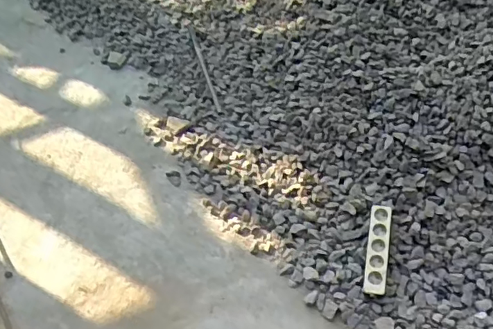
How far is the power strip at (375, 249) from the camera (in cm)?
150.6
